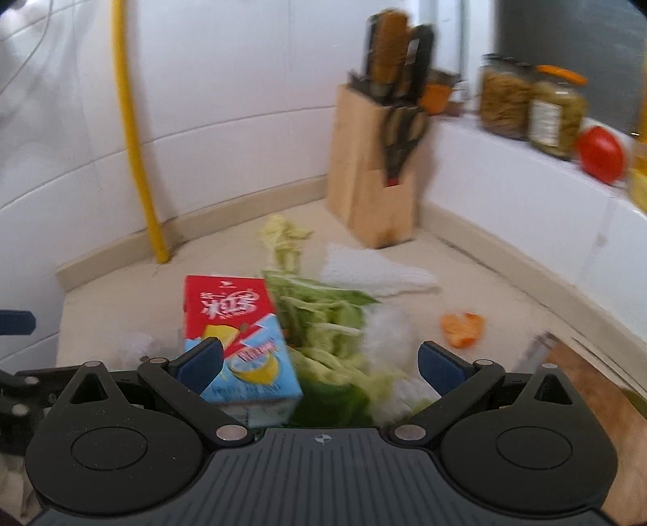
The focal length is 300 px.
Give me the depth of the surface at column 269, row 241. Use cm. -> 40.7 centimeters
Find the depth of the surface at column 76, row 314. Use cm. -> 30.6 centimeters
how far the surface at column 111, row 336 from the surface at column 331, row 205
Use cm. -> 38.1 centimeters
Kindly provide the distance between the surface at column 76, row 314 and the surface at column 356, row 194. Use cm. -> 42.7 centimeters
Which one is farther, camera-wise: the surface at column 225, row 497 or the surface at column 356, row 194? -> the surface at column 356, row 194
